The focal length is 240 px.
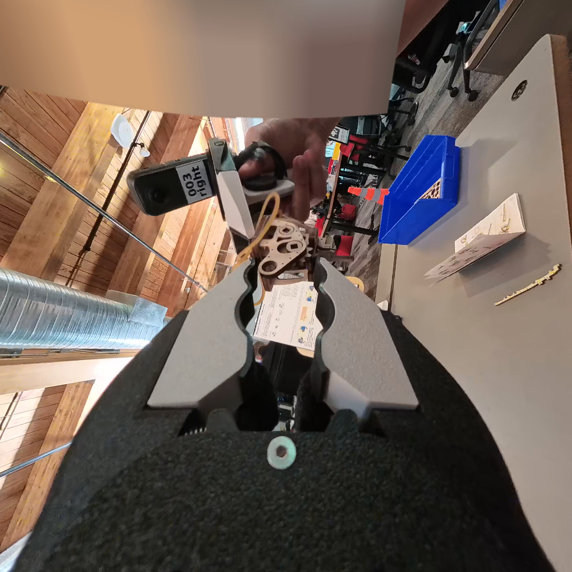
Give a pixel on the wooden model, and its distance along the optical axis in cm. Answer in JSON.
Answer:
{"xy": [286, 252], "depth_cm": 13.3}

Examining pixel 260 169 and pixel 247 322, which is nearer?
pixel 247 322

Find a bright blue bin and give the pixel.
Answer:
(418, 195)

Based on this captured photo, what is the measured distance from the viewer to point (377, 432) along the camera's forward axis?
61 mm

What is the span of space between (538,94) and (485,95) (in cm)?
174.4

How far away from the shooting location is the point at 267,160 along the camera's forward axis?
0.689 feet

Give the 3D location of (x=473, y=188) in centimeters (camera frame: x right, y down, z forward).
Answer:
(45.4, -23.5, 57.9)

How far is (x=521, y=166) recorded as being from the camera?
0.455 meters

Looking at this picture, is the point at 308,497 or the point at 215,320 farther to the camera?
the point at 215,320

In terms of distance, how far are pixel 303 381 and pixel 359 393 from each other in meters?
0.040

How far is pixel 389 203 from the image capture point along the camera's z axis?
3.033ft

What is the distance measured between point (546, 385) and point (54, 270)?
2973 mm

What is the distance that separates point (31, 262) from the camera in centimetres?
201.8

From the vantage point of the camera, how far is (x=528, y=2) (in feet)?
3.252

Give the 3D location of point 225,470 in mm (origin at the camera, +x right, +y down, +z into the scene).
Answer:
(-12, 36, 47)

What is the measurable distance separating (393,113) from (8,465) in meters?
6.413

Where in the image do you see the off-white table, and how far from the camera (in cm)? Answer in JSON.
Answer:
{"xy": [495, 371], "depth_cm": 41.4}

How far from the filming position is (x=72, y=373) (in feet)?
7.507

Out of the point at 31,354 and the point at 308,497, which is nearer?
the point at 308,497

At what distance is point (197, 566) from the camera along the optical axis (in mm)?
37
